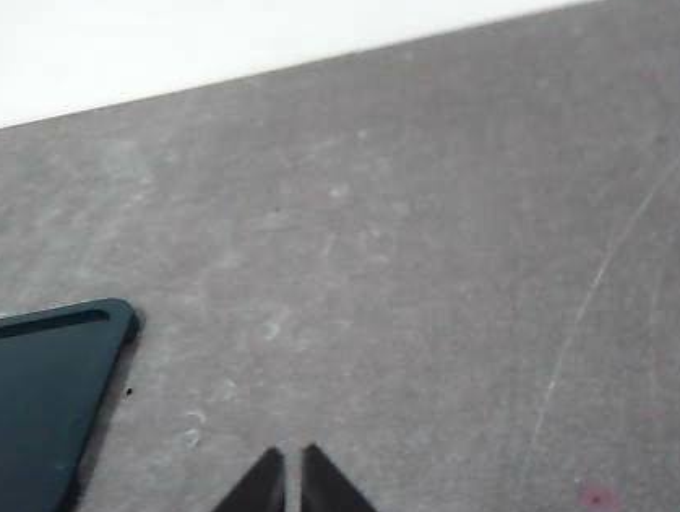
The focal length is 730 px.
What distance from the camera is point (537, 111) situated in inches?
19.76

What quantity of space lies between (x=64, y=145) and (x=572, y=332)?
19.74 inches

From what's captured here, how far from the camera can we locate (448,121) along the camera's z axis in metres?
0.519

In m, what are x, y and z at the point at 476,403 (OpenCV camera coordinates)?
(0.053, 0.058, 0.287)

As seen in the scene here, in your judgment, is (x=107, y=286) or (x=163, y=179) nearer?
(x=107, y=286)

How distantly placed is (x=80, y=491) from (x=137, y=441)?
0.031m

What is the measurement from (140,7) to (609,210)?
48.0cm

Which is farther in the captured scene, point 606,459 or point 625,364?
point 625,364

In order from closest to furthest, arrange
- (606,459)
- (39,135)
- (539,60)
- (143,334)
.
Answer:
(606,459) < (143,334) < (539,60) < (39,135)

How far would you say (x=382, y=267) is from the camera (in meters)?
0.382

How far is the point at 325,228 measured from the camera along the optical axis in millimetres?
429

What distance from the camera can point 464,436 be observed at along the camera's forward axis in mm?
274

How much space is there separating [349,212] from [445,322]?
12.6cm

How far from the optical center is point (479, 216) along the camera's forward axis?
40.5 cm

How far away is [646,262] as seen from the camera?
34.2cm

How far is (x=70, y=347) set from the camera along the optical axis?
0.370 m

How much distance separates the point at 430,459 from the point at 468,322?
3.16 inches

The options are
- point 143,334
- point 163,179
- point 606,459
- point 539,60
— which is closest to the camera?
point 606,459

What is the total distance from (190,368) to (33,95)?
494mm

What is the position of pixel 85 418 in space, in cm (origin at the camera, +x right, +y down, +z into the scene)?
(-11.3, 7.2, 31.4)

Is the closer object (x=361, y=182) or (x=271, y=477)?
(x=271, y=477)

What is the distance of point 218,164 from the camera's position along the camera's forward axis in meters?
0.541

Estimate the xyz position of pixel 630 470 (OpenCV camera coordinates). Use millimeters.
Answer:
(96, 72, 248)
